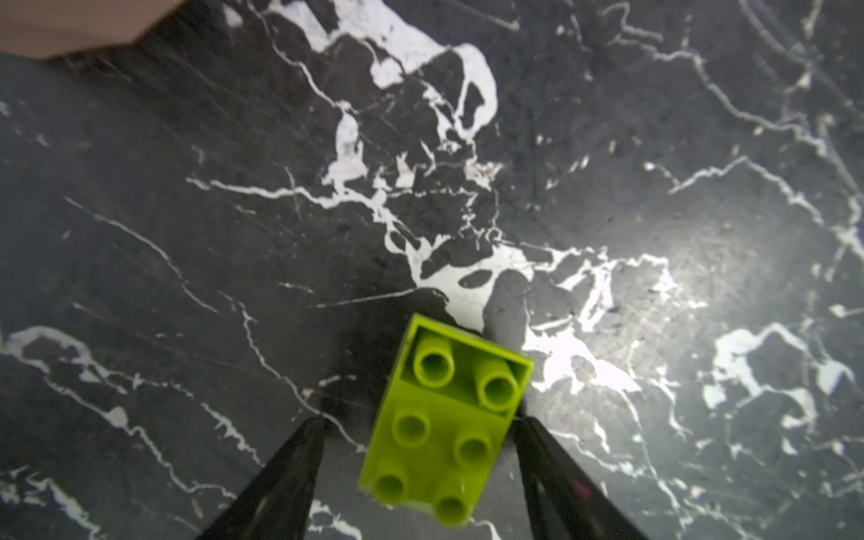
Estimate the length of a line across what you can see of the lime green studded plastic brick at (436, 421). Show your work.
Real size ≈ 3.1 cm
Edges: (383, 402), (501, 445)
Apparent size = √((501 - 383)² + (445 - 402)²) = 126 px
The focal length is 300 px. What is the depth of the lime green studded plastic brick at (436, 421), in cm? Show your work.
Depth = focal length × real size / apparent size = 300 × 3.1 / 126 = 7.4 cm
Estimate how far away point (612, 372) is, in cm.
9.4
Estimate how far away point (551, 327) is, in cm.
9.2
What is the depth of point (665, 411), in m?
0.095
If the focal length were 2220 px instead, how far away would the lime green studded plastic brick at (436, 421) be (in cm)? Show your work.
Depth = focal length × real size / apparent size = 2220 × 3.1 / 126 = 54.6 cm
